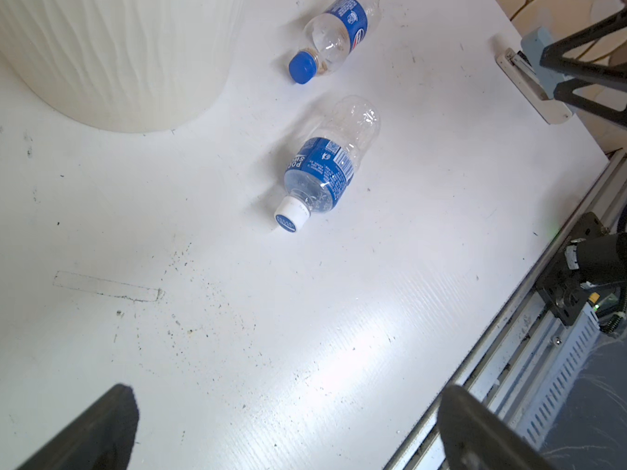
(1) Which vertical direction in the image takes the gripper away from the blue cap near (303, 65), down or up?
A: up
B: down
Solution: B
(2) As pictured, is the blue label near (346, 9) to the right or the left of the gripper fingers?
A: right
B: left
Solution: A
(3) In this image, should the gripper shift left or right to widen the gap between itself and the bottle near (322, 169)?
A: left
B: right
Solution: A
(4) Based on the image, should the gripper go right or left to line up with the blue cap near (303, 65)?
A: right
B: left
Solution: A
(5) To get to the blue label, does the bottle need to travel up or down in the frame?
A: down
B: up
Solution: B
